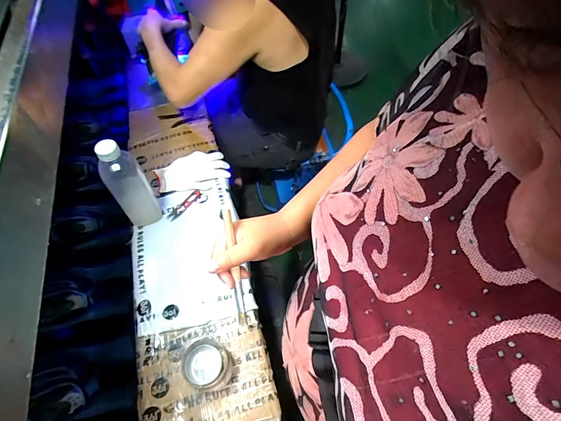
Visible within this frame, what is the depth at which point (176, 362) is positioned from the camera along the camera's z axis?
0.642m

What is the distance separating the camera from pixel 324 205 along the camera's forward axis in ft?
1.062

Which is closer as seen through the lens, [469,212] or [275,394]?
[469,212]

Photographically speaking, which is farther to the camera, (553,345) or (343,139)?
(343,139)

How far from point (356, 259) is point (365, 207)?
0.140 feet

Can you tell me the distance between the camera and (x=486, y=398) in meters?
0.167

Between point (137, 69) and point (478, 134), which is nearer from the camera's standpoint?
point (478, 134)

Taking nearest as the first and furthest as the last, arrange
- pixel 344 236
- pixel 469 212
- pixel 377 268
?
pixel 469 212
pixel 377 268
pixel 344 236

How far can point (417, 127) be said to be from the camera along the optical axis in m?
0.246

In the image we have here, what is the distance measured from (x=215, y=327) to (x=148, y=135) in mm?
635

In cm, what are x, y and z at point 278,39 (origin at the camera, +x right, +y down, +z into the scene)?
(-0.5, -41.6, 80.4)

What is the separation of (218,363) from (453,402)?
1.658 ft

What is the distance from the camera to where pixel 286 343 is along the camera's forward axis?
42.7 cm

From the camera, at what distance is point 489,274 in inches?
7.37

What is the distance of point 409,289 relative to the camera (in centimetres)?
21.8

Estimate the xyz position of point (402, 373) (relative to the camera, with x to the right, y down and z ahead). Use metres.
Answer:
(0.077, 0.103, 0.207)

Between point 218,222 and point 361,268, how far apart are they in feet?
2.002

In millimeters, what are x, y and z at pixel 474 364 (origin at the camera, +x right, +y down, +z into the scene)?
(105, 83, 177)

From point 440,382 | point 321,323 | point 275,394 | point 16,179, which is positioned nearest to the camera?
point 440,382

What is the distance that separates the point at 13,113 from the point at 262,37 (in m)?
0.569

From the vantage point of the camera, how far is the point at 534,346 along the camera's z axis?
0.527 feet

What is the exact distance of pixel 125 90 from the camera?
1172mm

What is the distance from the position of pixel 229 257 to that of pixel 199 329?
357 millimetres
